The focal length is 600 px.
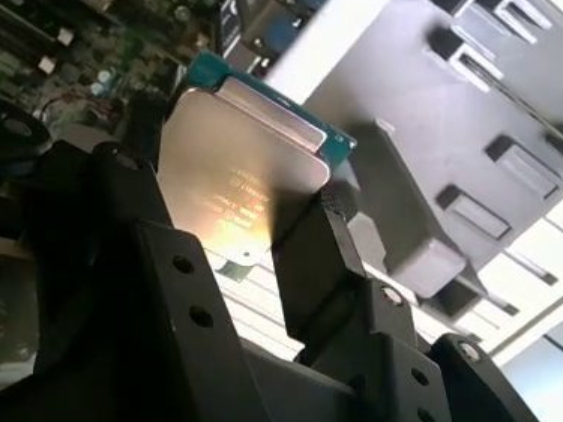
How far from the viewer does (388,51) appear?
14.84 inches

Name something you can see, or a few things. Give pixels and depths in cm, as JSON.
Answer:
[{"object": "held cpu", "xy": [236, 183], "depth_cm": 14.5}]

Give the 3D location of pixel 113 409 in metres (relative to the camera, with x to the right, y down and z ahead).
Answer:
(-0.020, 0.024, 0.071)

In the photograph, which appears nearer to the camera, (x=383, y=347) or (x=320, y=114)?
(x=383, y=347)

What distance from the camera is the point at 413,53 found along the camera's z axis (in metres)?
0.379

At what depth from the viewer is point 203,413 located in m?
0.064

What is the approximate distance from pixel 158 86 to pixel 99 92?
35 millimetres

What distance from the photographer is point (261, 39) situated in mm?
234

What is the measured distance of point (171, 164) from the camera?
0.141 m

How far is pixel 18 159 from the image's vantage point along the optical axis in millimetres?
99

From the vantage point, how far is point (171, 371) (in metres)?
0.068

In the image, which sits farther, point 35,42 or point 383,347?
point 35,42

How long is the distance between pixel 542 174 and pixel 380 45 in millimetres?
151

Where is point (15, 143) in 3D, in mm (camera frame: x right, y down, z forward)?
(-47, -12, 100)

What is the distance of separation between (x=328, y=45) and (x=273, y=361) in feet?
0.439

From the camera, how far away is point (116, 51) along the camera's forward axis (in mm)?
338

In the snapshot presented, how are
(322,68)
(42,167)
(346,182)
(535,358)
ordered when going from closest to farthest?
1. (42,167)
2. (322,68)
3. (346,182)
4. (535,358)

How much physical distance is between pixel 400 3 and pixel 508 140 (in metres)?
0.125
